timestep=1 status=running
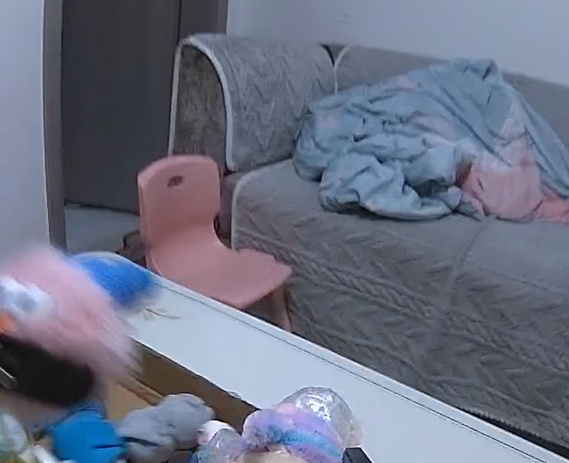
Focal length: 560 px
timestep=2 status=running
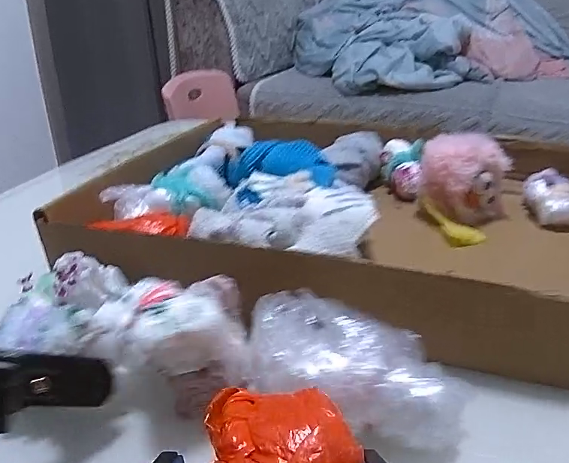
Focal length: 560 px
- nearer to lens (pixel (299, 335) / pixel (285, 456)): pixel (285, 456)
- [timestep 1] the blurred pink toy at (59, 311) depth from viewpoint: 0.17 metres
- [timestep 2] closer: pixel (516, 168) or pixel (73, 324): pixel (73, 324)
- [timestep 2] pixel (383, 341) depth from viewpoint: 0.18 metres
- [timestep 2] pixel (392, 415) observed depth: 0.17 metres
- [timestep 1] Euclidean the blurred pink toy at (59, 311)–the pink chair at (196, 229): 1.19 metres
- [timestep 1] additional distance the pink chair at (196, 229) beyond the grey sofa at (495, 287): 0.28 metres
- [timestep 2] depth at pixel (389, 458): 0.19 metres
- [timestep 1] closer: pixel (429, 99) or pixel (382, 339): pixel (382, 339)
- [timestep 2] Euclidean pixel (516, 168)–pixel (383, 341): 0.27 metres
